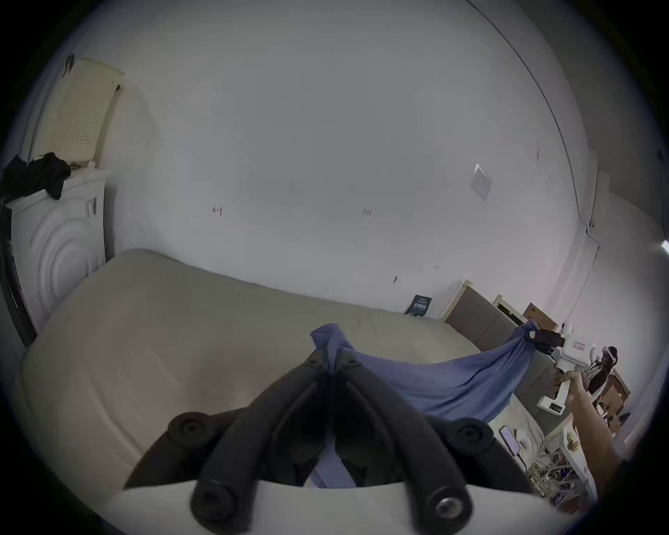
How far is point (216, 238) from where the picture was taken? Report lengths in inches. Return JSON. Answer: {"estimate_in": 30.1}
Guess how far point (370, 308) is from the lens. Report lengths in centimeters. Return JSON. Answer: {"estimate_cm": 107.7}
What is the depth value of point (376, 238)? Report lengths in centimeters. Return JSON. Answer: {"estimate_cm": 96.1}
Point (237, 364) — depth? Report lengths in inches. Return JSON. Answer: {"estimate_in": 17.7}
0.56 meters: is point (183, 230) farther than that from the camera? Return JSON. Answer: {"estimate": true}
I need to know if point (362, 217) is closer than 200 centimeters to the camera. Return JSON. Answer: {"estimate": true}
